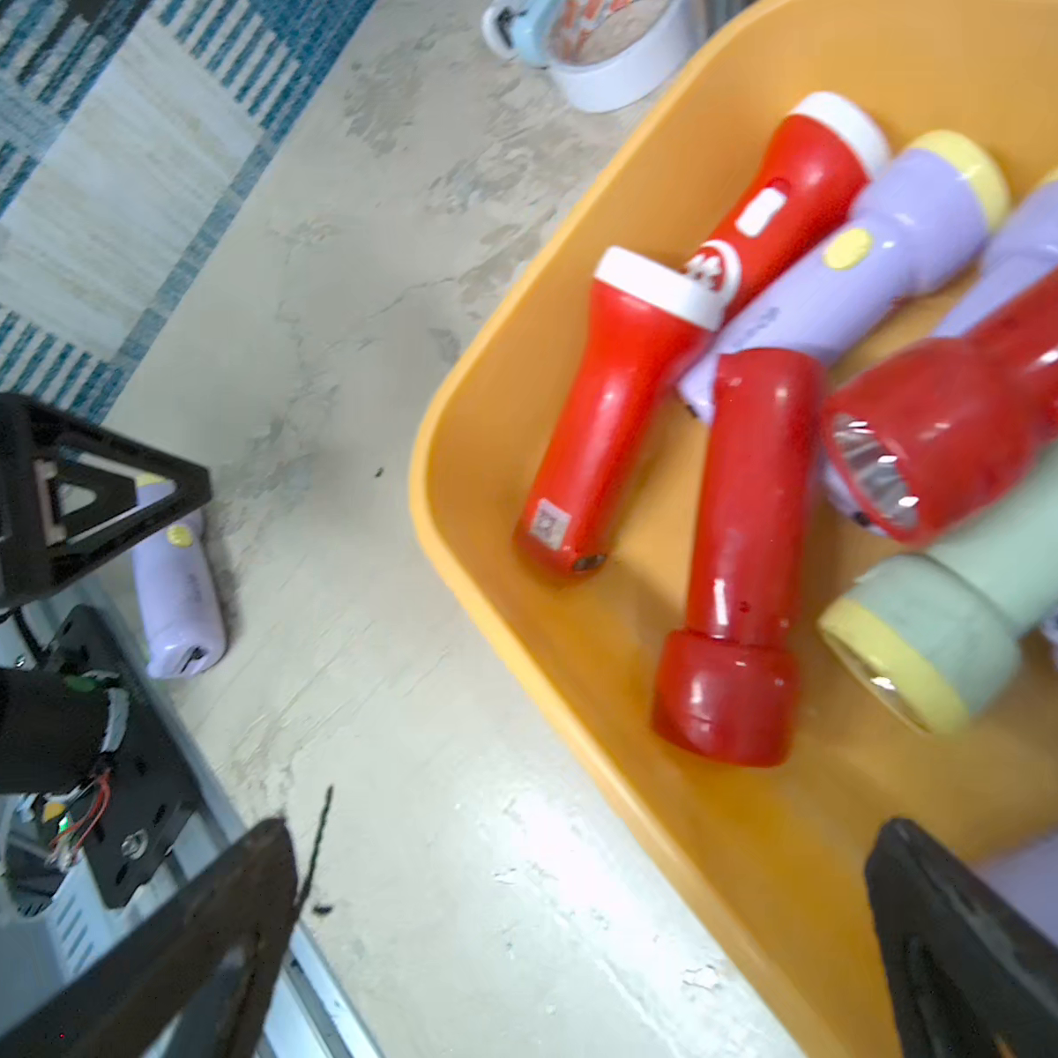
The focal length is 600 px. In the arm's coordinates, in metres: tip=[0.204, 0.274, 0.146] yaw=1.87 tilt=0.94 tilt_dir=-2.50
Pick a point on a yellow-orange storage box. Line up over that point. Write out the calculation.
Yellow-orange storage box: at (482, 459)
Where the gripper would land: (704, 839)
Gap right in the image ≈ -0.087 m
Gap up in the image ≈ 0.131 m
Image right, in the arm's axes = (cos(yaw), sin(yaw)) = (cos(1.87), sin(1.87)) = (-0.295, 0.956)
Image up, in the arm's axes = (-sin(yaw), cos(yaw)) = (-0.956, -0.295)
Move = gap right * image right + gap up * image up = -0.087 * (-0.295, 0.956) + 0.131 * (-0.956, -0.295) = (-0.100, -0.122) m
Target = tip + move = (0.204, 0.274) + (-0.100, -0.122) = (0.104, 0.152) m
Distance to move = sqrt((-0.100)^2 + (-0.122)^2) = 0.158 m
Lined up before the move (within 0.02 m)? 0.158 >= 0.02, so no
